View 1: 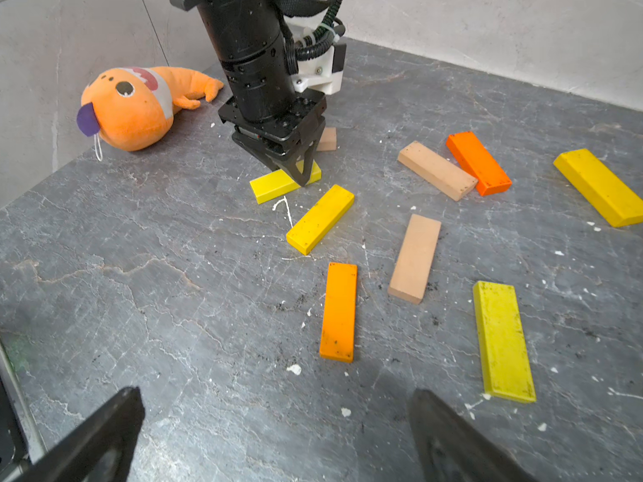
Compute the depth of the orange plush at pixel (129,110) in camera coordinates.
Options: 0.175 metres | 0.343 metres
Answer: 0.343 metres
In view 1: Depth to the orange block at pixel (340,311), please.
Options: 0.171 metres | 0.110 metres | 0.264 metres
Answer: 0.264 metres
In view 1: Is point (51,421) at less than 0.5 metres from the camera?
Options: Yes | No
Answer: Yes
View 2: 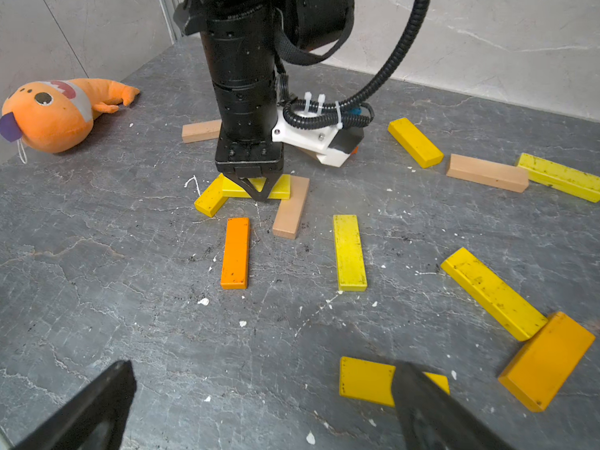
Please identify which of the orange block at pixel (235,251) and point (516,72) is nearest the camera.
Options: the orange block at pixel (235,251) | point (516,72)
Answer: the orange block at pixel (235,251)
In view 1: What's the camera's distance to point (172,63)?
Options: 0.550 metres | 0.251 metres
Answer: 0.550 metres
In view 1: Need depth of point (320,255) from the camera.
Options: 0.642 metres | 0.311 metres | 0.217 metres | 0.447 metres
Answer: 0.311 metres
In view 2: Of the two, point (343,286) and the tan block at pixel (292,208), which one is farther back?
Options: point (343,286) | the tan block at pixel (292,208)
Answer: the tan block at pixel (292,208)
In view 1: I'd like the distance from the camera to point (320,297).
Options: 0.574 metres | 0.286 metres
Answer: 0.286 metres
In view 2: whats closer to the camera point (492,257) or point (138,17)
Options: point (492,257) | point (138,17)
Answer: point (492,257)
